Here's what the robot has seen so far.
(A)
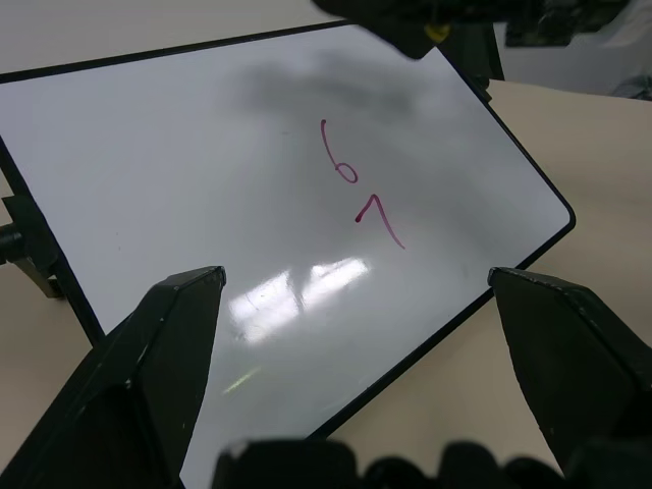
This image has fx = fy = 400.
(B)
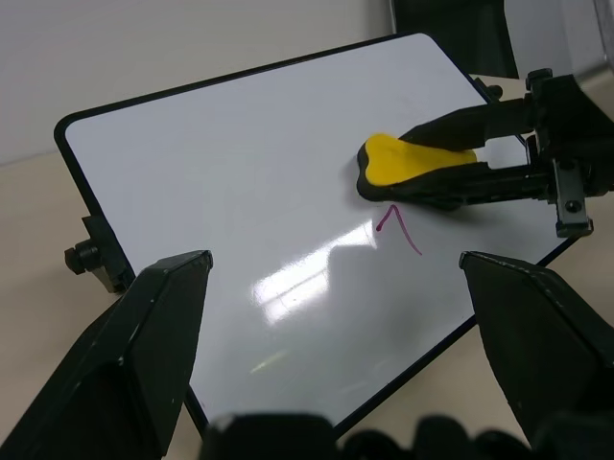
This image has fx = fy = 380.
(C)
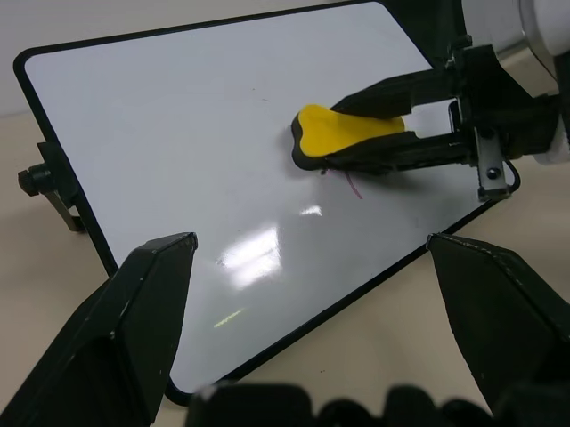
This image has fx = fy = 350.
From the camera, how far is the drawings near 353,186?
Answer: about 21.4 centimeters
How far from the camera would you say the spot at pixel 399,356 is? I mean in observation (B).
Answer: about 17.8 centimeters
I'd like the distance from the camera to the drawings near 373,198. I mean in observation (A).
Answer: about 24.2 centimeters
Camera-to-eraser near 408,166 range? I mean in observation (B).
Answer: about 21.1 centimeters
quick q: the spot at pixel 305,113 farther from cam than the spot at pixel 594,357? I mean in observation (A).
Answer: yes
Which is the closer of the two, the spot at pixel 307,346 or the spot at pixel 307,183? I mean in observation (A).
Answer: the spot at pixel 307,346
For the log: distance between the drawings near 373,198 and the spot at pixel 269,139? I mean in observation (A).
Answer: about 7.0 centimeters
